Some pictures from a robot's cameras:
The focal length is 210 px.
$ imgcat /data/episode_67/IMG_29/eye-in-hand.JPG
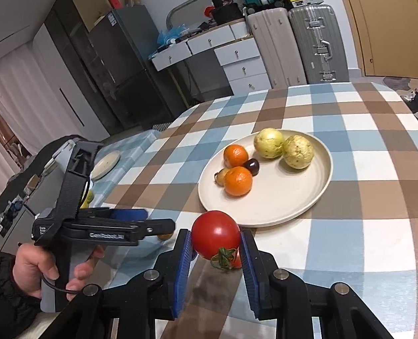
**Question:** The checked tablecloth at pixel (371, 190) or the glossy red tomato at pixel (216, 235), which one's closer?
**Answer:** The glossy red tomato

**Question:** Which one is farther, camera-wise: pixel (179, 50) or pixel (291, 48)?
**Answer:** Pixel (179, 50)

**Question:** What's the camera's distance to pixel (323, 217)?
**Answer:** 8.3 in

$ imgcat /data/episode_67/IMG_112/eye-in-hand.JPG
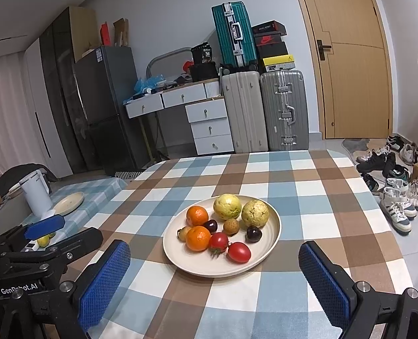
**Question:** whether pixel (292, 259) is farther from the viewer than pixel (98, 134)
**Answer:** No

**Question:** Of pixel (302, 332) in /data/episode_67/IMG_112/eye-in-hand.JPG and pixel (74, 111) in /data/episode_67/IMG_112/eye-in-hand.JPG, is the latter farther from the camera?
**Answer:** Yes

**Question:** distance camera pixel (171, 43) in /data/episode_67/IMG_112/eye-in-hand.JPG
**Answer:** 76.0 in

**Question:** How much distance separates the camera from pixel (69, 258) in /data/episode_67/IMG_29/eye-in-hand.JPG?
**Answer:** 6.4 in

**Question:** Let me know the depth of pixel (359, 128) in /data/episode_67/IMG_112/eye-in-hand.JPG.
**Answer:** 71.6 in

